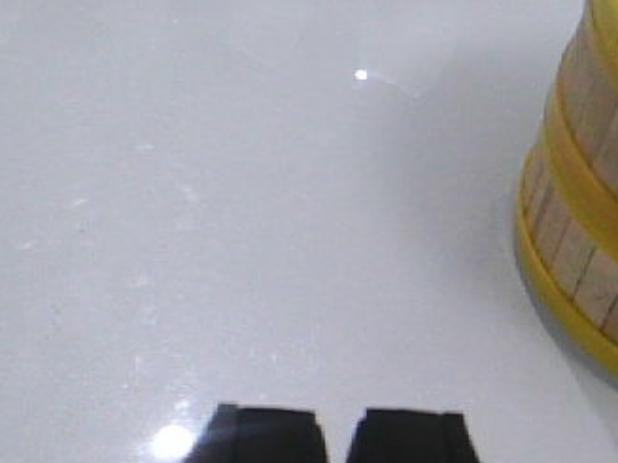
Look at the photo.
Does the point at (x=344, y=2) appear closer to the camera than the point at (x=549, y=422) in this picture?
No

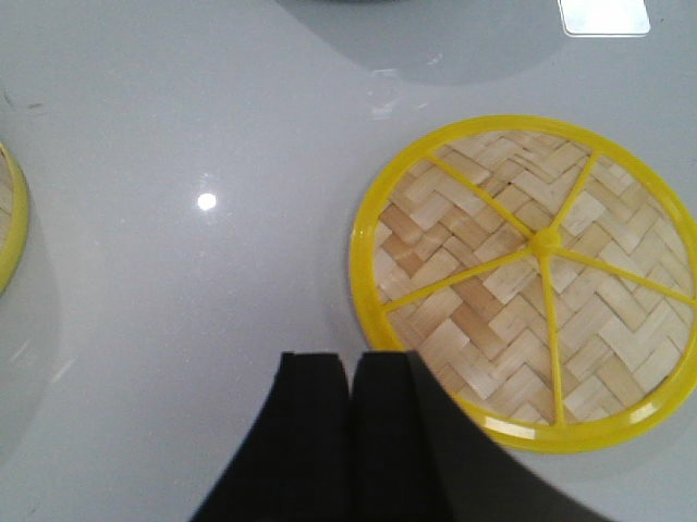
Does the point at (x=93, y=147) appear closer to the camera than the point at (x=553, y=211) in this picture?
No

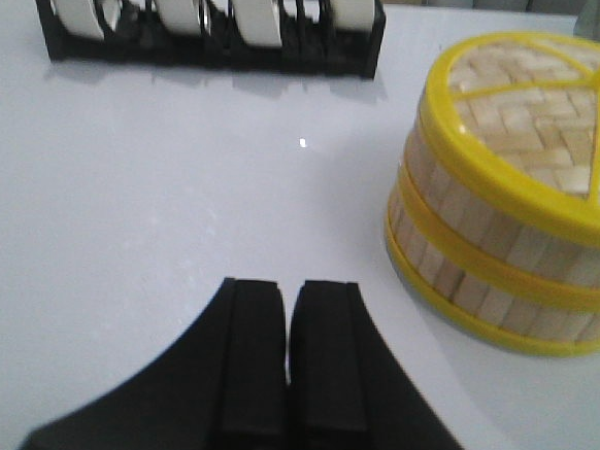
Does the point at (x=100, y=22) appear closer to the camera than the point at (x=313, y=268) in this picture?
No

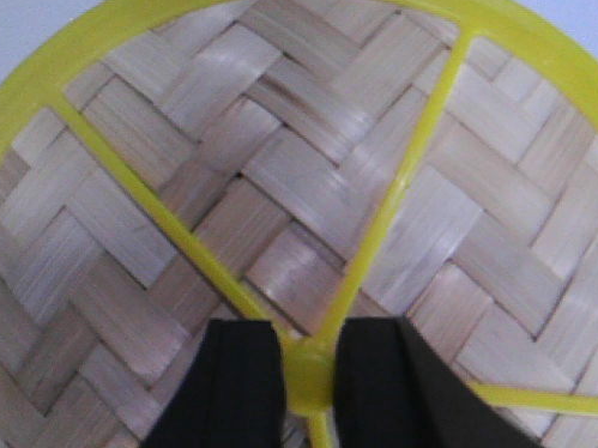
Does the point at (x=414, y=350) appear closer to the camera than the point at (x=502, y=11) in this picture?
Yes

